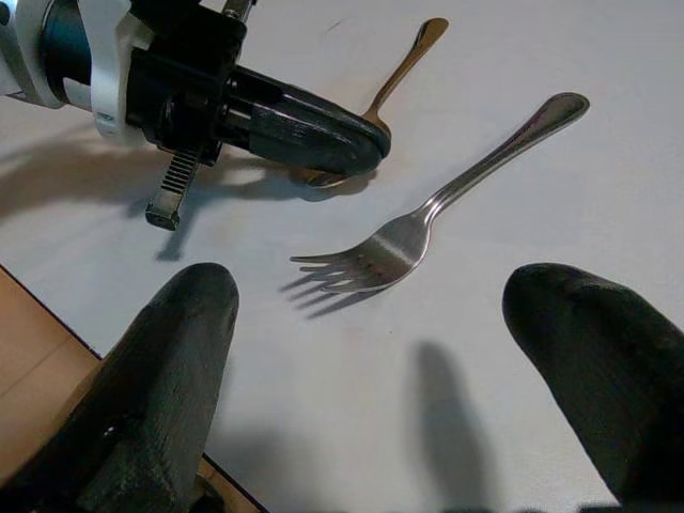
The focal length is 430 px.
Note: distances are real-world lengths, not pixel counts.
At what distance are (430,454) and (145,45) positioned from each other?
0.18 m

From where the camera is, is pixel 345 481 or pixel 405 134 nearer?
pixel 345 481

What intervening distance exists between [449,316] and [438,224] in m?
0.05

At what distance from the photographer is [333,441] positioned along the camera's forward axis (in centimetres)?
14.2

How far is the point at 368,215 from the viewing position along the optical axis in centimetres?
20.1

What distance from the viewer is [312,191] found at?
0.22 metres

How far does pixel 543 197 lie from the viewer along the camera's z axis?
19.1cm

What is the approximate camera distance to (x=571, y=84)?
24.1 centimetres

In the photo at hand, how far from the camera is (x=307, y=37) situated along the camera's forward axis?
0.33m

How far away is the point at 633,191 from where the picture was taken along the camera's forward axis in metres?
0.19

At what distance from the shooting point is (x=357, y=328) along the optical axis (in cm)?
16.7

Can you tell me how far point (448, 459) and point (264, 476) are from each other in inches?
2.35

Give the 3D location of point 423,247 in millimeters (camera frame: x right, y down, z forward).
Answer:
(34, -2, 183)

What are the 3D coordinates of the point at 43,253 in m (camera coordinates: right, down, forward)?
(-0.152, 0.001, 0.219)

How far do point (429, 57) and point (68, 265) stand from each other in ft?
0.80

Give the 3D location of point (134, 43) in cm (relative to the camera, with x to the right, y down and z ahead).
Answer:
(-7.8, -7.8, 16.1)

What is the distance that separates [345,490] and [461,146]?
0.546 ft

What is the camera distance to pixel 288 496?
0.447ft

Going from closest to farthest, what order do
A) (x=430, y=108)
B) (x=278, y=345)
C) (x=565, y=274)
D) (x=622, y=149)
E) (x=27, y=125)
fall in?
(x=565, y=274) → (x=278, y=345) → (x=622, y=149) → (x=430, y=108) → (x=27, y=125)

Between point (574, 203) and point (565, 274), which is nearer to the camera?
point (565, 274)

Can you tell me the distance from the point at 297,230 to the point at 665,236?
151mm

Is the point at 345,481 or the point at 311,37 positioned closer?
the point at 345,481

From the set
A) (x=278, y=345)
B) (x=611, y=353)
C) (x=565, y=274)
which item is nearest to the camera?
(x=611, y=353)
